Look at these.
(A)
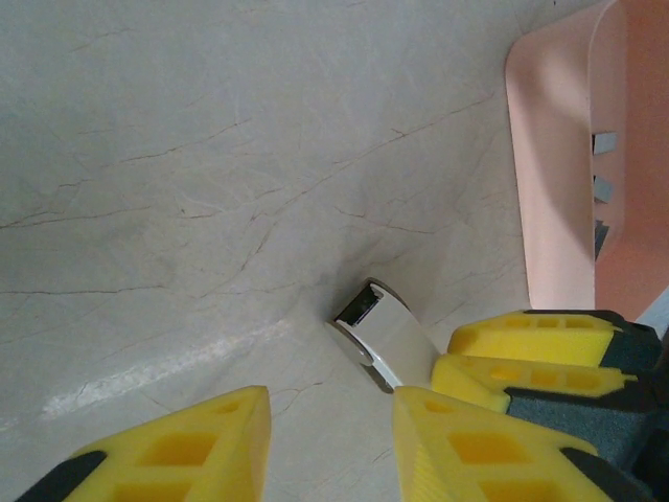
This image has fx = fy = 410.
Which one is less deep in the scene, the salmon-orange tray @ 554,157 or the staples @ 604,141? salmon-orange tray
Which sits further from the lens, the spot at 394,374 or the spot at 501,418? spot at 394,374
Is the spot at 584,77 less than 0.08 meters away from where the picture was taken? no
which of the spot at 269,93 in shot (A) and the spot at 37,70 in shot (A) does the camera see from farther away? spot at 269,93 in shot (A)
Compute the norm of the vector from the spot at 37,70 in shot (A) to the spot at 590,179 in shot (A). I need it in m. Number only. 0.214
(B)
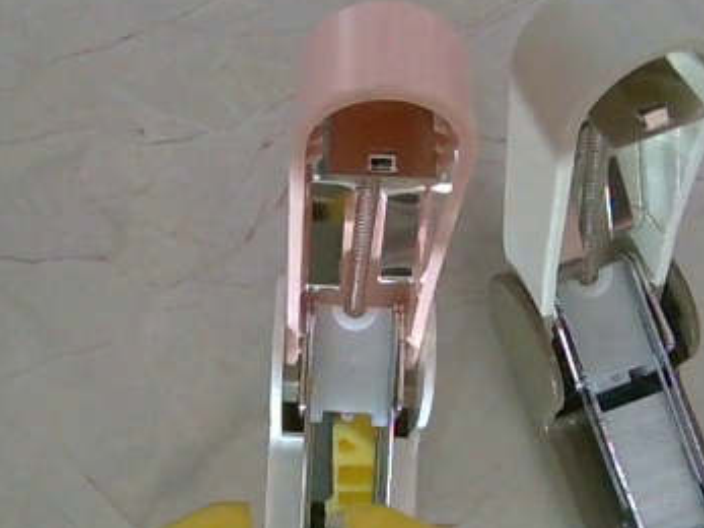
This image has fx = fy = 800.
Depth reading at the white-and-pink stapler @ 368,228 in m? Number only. 0.105
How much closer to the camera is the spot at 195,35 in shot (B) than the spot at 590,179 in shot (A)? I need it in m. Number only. 0.030
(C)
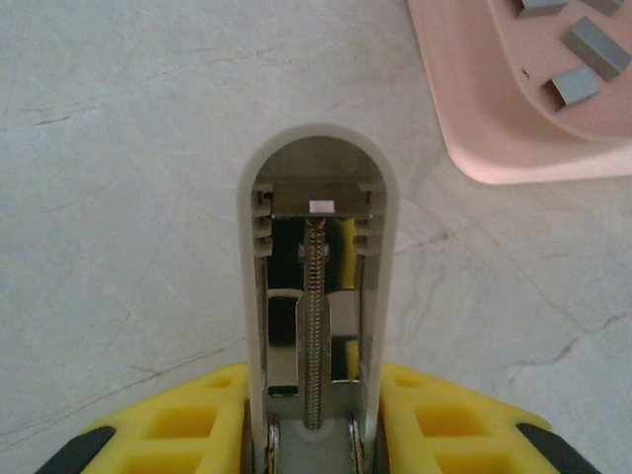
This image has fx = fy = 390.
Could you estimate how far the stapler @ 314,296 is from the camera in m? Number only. 0.066
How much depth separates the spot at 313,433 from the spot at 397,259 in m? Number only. 0.050
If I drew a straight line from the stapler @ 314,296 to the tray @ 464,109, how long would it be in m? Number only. 0.087
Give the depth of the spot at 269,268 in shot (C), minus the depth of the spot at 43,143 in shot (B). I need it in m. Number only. -0.090
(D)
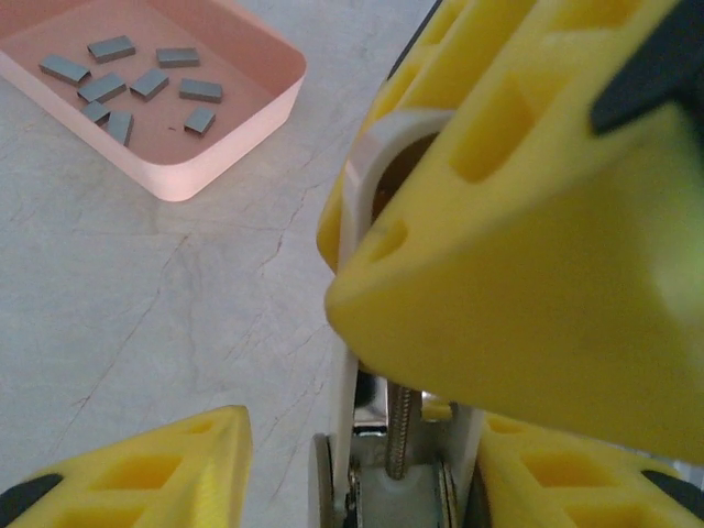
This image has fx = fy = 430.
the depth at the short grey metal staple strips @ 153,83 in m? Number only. 0.283
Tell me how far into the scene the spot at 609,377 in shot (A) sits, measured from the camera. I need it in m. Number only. 0.130
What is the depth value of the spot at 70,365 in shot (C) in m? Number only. 0.098
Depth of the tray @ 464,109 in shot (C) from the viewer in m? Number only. 0.120
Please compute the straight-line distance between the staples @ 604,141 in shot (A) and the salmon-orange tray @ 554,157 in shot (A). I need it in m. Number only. 0.086
